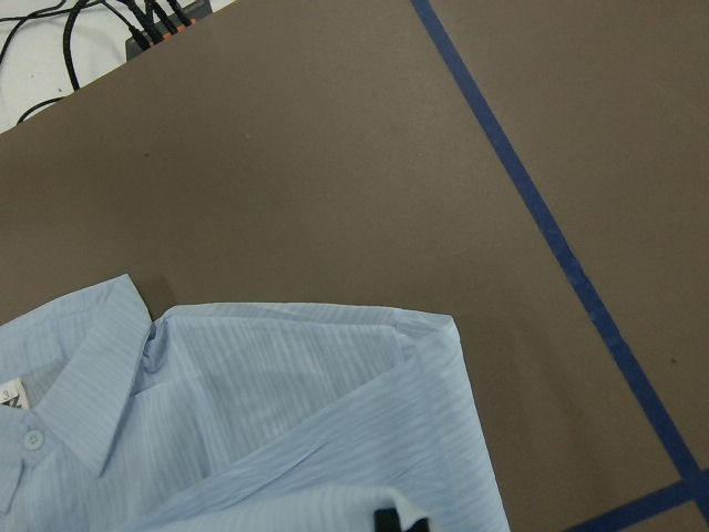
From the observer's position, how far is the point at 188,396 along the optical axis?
0.314m

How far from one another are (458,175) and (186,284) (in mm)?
188

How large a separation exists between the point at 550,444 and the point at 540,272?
0.094m

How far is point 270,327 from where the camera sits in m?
0.317

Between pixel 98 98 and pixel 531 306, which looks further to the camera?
pixel 98 98

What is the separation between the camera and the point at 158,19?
17.99 inches

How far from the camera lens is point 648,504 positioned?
0.256 metres

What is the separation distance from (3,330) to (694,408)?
1.404ft

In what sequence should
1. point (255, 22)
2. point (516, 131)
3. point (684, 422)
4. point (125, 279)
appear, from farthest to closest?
point (255, 22) → point (125, 279) → point (516, 131) → point (684, 422)

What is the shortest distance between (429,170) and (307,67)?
116 mm

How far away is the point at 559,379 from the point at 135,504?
0.258m

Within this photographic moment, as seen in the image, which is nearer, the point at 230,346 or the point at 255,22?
the point at 230,346

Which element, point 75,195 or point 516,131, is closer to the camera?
point 516,131

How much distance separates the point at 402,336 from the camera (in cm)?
29.8

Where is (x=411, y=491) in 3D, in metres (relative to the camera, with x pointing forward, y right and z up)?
(0.276, 0.030, -0.123)

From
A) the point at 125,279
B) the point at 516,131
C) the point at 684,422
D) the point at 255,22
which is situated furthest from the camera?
the point at 255,22

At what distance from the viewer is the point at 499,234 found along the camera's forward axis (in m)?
0.302

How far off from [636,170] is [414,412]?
7.37 inches

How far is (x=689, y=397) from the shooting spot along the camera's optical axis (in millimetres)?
263

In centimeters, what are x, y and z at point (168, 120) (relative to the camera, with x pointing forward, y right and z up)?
(36.8, -13.4, 10.4)

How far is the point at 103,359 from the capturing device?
0.328 m

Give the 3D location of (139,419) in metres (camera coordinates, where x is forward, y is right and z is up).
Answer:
(0.319, -0.135, -0.097)

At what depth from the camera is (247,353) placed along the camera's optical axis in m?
0.316
